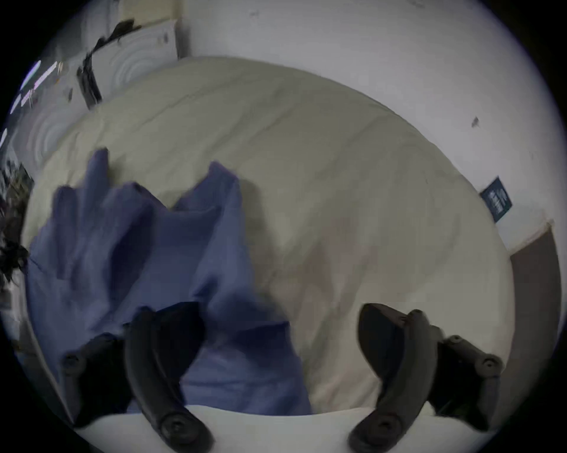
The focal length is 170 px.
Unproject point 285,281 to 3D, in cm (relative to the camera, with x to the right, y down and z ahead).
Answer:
(0.1, 4.2, 12.6)

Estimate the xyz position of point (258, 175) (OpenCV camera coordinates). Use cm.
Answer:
(-2.6, -5.3, 16.8)

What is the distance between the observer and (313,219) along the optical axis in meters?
0.153

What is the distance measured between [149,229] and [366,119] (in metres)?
0.413

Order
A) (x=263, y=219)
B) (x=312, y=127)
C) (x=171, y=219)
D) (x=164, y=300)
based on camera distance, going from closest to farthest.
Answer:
(x=164, y=300), (x=171, y=219), (x=263, y=219), (x=312, y=127)

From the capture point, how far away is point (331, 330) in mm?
113

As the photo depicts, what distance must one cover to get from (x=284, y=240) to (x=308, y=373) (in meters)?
0.112

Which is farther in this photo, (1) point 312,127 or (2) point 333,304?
(1) point 312,127

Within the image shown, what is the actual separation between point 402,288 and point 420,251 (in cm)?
6.0

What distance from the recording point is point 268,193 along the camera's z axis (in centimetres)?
16.0

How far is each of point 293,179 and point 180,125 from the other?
0.204 metres

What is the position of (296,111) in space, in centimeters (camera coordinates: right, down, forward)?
(2.3, -19.9, 24.6)

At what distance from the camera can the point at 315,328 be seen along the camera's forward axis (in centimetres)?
11.3

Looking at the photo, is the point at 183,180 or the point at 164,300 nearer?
the point at 164,300

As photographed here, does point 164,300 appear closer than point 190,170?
Yes

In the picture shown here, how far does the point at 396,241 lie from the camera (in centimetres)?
15.7

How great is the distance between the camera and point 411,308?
0.415 feet

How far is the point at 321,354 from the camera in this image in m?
0.103

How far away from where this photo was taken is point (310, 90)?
32.2 cm

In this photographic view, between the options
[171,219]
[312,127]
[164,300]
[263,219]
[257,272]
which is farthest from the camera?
[312,127]

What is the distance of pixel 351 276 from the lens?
0.440 feet

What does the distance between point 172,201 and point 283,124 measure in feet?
0.603

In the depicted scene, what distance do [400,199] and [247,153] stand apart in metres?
0.205
